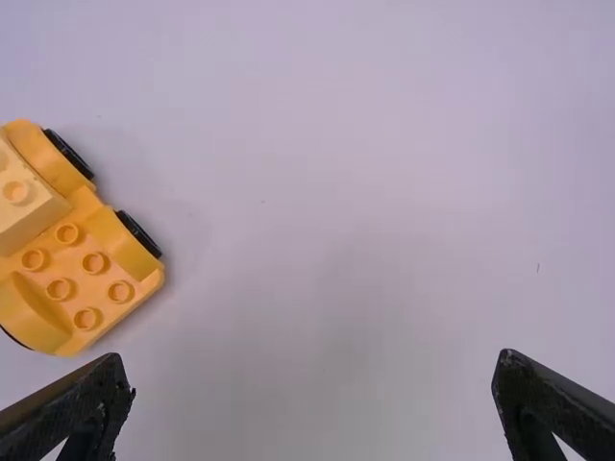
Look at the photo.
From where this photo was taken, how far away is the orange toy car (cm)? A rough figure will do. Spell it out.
fifteen centimetres
